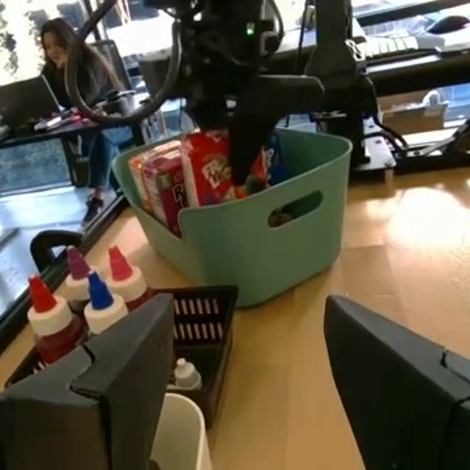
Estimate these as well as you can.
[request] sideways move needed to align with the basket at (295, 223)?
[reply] Taken left-right from the claw, the basket at (295, 223) is located 65 mm to the right.
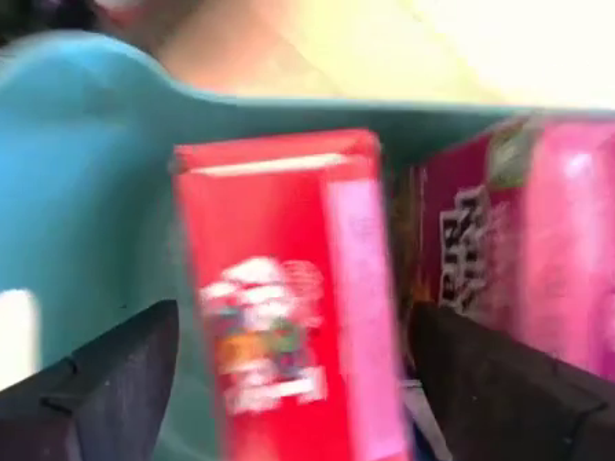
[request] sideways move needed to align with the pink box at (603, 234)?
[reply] Taken left-right from the claw, the pink box at (603, 234) is located 55 mm to the right.
